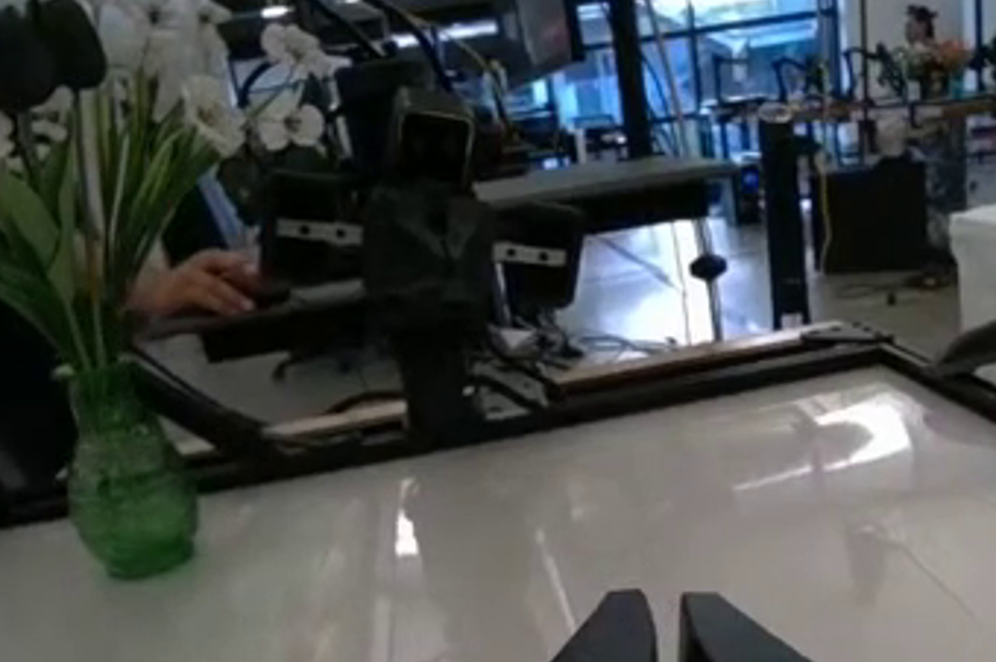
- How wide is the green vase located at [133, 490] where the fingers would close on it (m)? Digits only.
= 0.068
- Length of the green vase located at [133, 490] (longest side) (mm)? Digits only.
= 133
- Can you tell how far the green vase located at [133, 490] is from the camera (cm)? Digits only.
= 58.6
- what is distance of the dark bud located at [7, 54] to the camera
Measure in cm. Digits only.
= 43.7
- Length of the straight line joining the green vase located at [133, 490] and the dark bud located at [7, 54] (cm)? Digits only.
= 25.5
